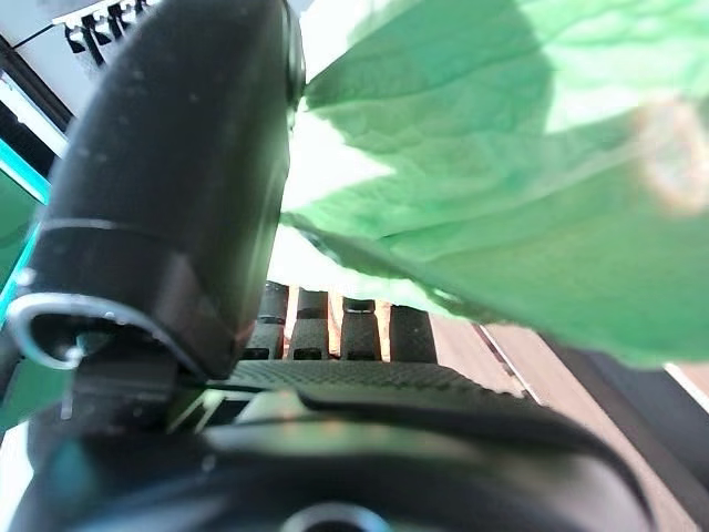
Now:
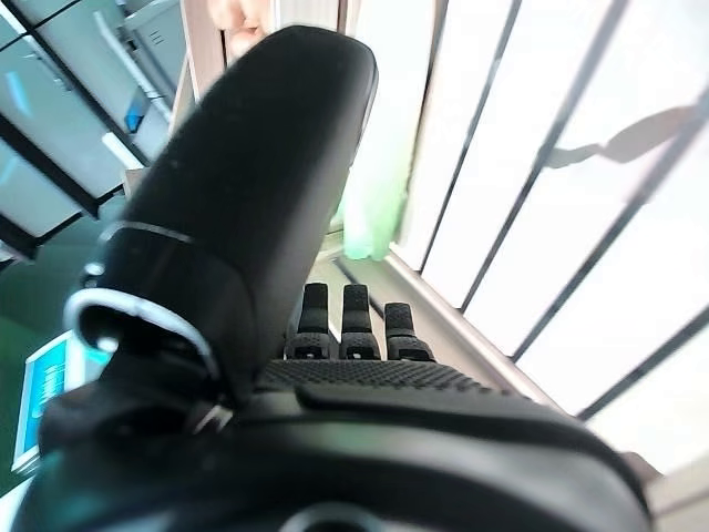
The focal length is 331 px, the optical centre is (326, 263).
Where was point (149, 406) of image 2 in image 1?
on the gripper
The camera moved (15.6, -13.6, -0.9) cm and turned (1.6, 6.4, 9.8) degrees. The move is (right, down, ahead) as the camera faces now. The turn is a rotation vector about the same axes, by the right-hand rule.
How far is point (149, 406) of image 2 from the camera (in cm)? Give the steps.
In image 1: it moves with the camera, so can't triangulate
Depth by eye ~ 4.9 cm
